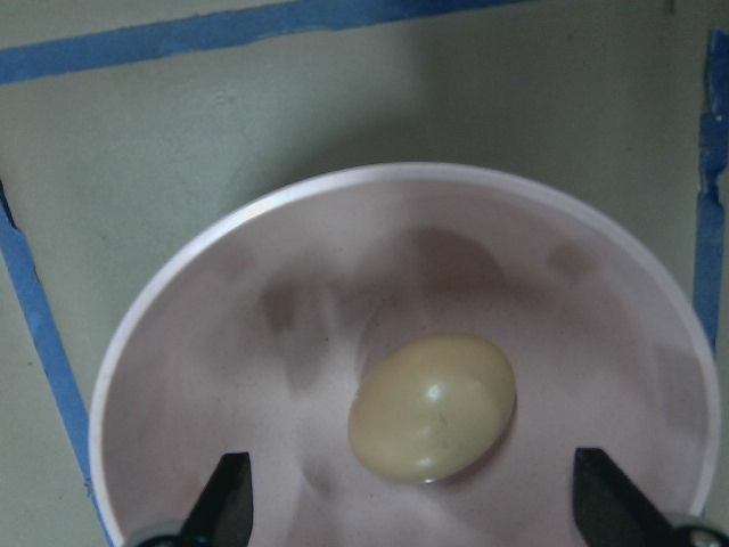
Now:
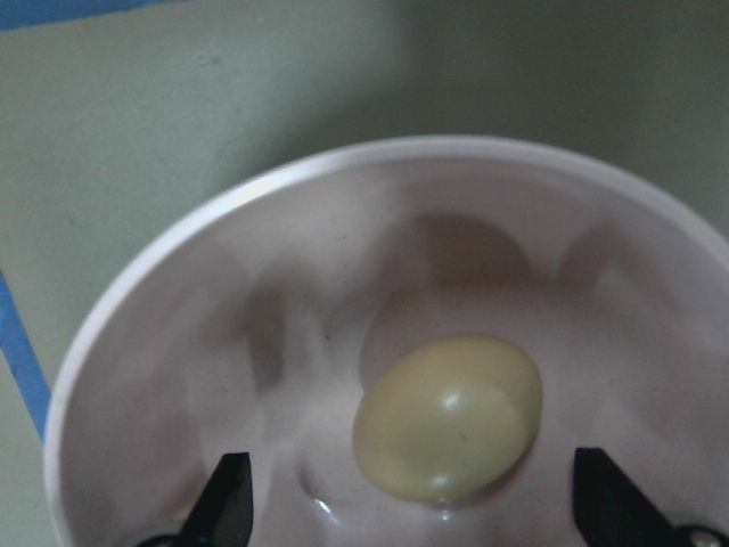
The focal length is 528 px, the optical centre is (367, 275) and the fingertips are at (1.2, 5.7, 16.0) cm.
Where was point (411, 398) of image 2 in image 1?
[399, 389]
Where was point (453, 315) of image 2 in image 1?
[438, 317]
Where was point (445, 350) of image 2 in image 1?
[429, 347]
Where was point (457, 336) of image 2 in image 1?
[440, 335]
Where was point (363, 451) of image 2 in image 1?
[357, 437]
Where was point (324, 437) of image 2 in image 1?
[323, 429]
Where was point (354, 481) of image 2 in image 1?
[351, 471]
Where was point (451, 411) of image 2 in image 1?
[433, 399]
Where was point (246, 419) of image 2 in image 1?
[254, 413]
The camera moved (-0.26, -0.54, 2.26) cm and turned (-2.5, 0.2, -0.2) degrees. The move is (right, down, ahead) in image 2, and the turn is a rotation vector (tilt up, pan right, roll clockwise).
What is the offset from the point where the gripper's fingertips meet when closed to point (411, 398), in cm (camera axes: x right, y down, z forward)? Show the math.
In image 1: (399, 389)
Lens distortion: small
With the camera's turn undone = (399, 389) rotated by (2.5, -0.2, 0.2) degrees = (397, 365)
Parallax in y = 365 − 398 = -33 px
Pixels from centre = 365 − 275 = 90 px
Depth = (focal length × move down − pixels from centre × move ahead) / parallax = (528 × (-0.54) − 90 × 2.26) / (-33) = (-285.12 − 203.4) / (-33) = -488.52 / (-33) = 14.8 cm
Right of the camera = (x − centre x) × depth / focal length = (411 − 367) × 14.8 / 528 = 1.2 cm
Down from the camera = (y − centre y) × depth / focal length = (398 − 275) × 14.8 / 528 = 3.4 cm
From the fingertips = (right, down, depth) − fingertips = (1.2, 3.4, 14.8) − (1.2, 5.7, 16.0) = (0.0, -2.3, -1.2) cm
Is that point where the fingertips would close? no
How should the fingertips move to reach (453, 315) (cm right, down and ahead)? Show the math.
In image 1: (438, 317)
Lens distortion: small
With the camera's turn undone = (438, 317) rotated by (2.5, -0.2, 0.2) degrees = (436, 294)
Parallax in y = 294 − 315 = -21 px
Pixels from centre = 294 − 275 = 19 px
Depth = (focal length × move down − pixels from centre × move ahead) / parallax = (528 × (-0.54) − 19 × 2.26) / (-21) = (-285.12 − 42.94) / (-21) = -328.06 / (-21) = 15.6 cm
Right of the camera = (x − centre x) × depth / focal length = (453 − 367) × 15.6 / 528 = 2.5 cm
Down from the camera = (y − centre y) × depth / focal length = (315 − 275) × 15.6 / 528 = 1.2 cm
From the fingertips = (right, down, depth) − fingertips = (2.5, 1.2, 15.6) − (1.2, 5.7, 16.0) = (1.3, -4.5, -0.4) cm
Is that point where the fingertips would close? no
